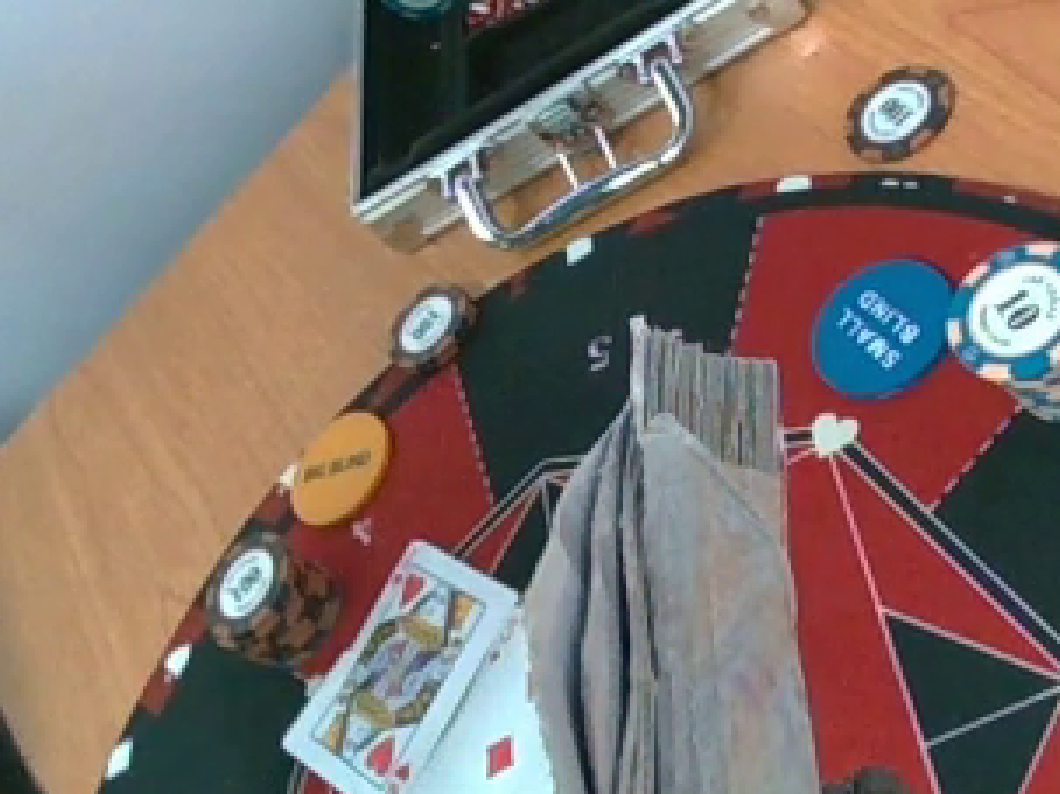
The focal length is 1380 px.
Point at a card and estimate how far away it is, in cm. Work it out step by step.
Pixel: (376, 715)
Edge pixels: (332, 784), (469, 569)
Size in pixels = sqrt((469 - 332)^2 + (784 - 569)^2) = 255 px
Real size ≈ 8.4 cm
Depth = focal length * real size / size in pixels = 1380 * 8.4 / 255 = 45.5 cm
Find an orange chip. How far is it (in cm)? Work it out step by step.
Pixel: (344, 466)
Edge pixels: (298, 515), (384, 428)
Size in pixels = sqrt((384 - 298)^2 + (515 - 428)^2) = 122 px
Real size ≈ 4.8 cm
Depth = focal length * real size / size in pixels = 1380 * 4.8 / 122 = 54.3 cm
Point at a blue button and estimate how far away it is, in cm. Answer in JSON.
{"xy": [879, 330], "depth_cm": 43.1}
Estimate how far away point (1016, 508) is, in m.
0.38
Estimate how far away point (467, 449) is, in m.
0.51
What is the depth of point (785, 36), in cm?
53.5
